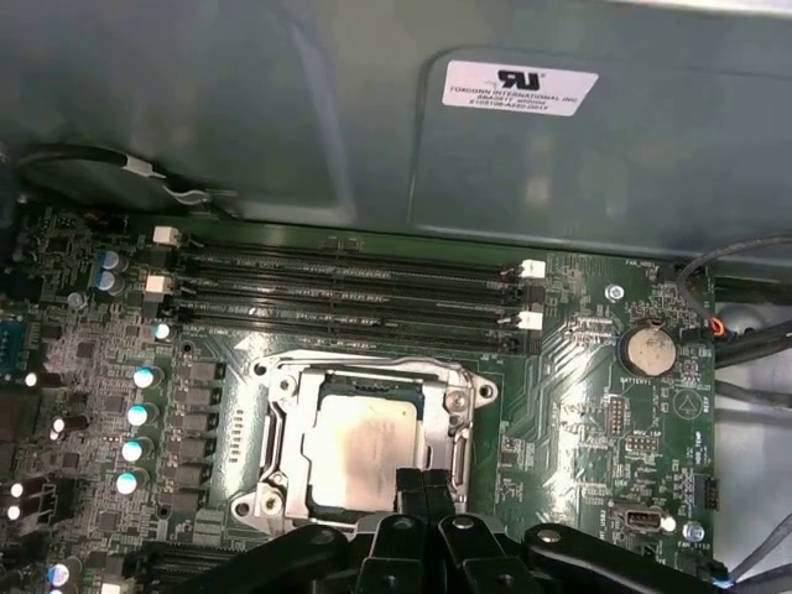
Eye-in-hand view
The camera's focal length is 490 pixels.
Not the length, the width: how wide is the coin battery seen at <650, 350>? Give it in centimetres. Round it. Approximately 2 centimetres.
Pick the nearer of the white sticker seen at <520, 87> and the cpu cover seen at <464, 410>. The white sticker.
The cpu cover seen at <464, 410> to the coin battery seen at <650, 350>, how far? Give it in centimetres. Round it. Approximately 8 centimetres.
